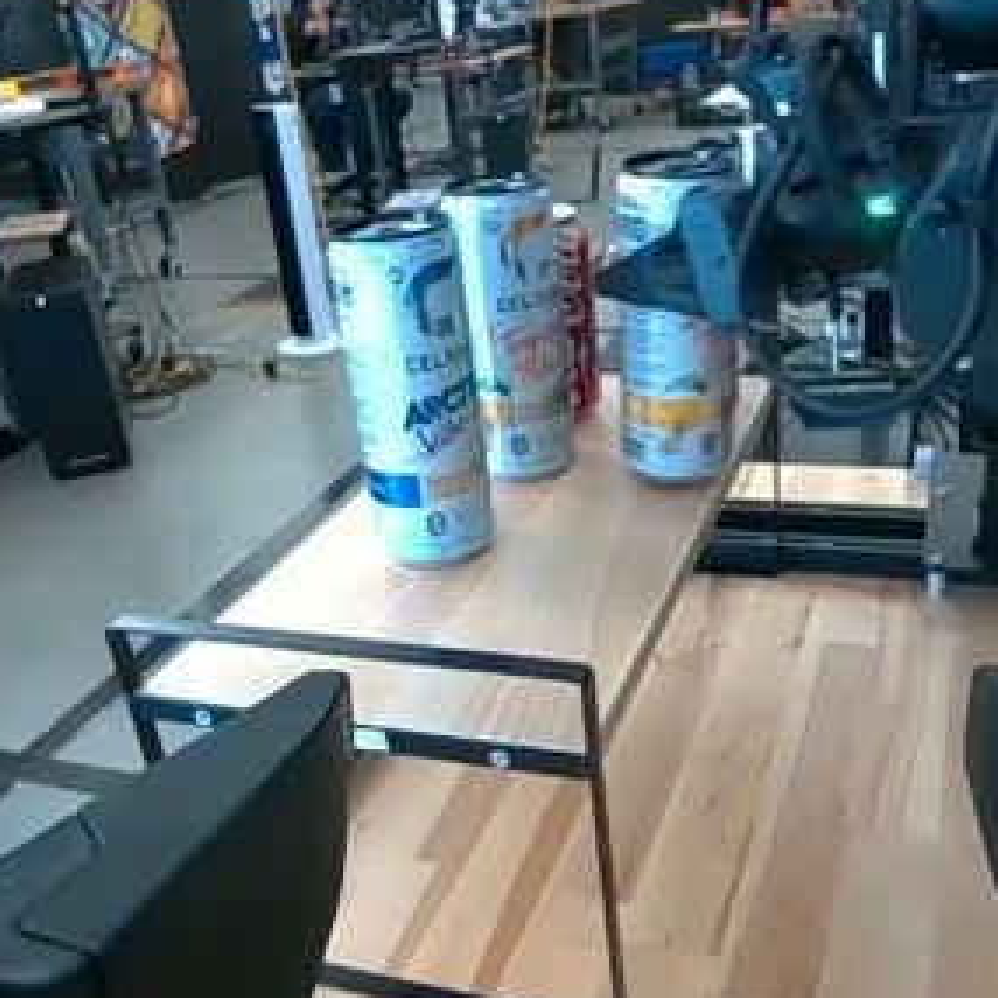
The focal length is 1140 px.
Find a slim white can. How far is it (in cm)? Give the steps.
Pixel: (495, 208)
Opposite edges: (493, 177), (531, 479)
Apparent size = √((531 − 493)² + (479 − 177)²) = 304 px
True size ≈ 15.6 cm
Distance from the camera = focal length × true size / apparent size = 1140 × 15.6 / 304 = 58.5 cm
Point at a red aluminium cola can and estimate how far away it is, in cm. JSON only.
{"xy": [572, 243], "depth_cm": 60.5}
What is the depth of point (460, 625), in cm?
48.7
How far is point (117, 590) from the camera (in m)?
2.833
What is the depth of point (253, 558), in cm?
293.8
